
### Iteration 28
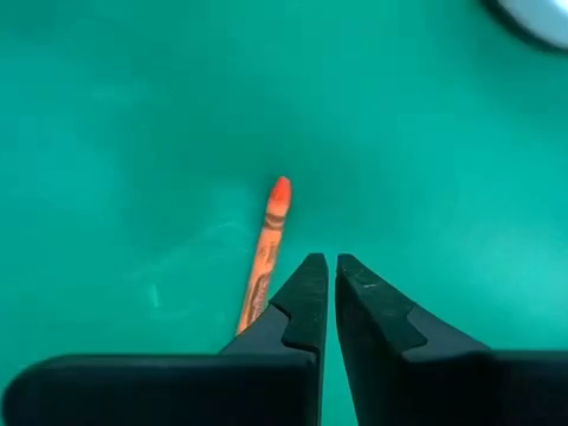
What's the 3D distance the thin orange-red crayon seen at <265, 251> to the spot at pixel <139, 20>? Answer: 0.102 meters
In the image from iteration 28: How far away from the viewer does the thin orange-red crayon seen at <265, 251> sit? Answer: 0.164 meters
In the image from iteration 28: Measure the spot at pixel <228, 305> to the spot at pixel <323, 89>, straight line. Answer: 0.102 meters

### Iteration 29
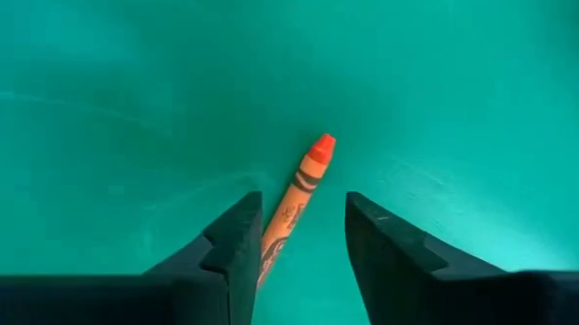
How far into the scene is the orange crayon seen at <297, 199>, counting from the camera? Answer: 0.118 meters
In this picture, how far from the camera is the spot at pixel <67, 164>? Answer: 0.106 meters
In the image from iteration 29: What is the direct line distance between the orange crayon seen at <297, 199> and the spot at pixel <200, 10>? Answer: 0.070 meters

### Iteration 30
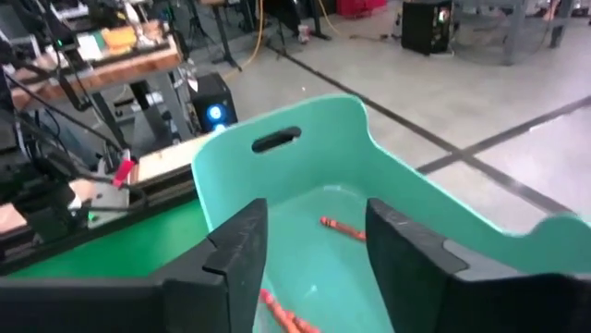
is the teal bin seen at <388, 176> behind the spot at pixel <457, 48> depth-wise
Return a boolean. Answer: false

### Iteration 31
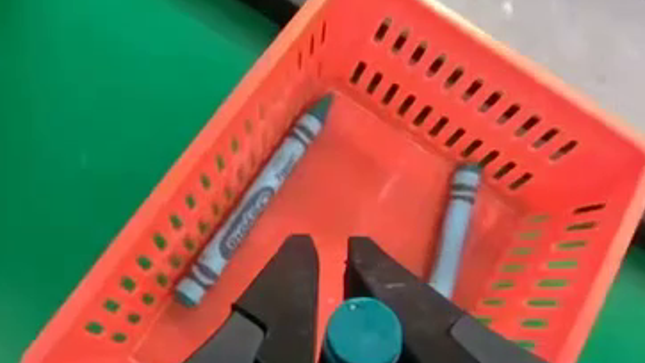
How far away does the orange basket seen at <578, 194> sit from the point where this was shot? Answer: 0.192 meters
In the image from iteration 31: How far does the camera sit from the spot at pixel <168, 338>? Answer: 0.185 meters
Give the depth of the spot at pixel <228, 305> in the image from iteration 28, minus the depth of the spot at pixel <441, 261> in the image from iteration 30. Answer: 0.110 meters
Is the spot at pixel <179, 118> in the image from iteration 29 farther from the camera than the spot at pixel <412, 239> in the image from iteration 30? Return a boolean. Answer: true
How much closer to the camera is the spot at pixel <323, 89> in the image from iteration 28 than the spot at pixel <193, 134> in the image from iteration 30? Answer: 1.391 meters
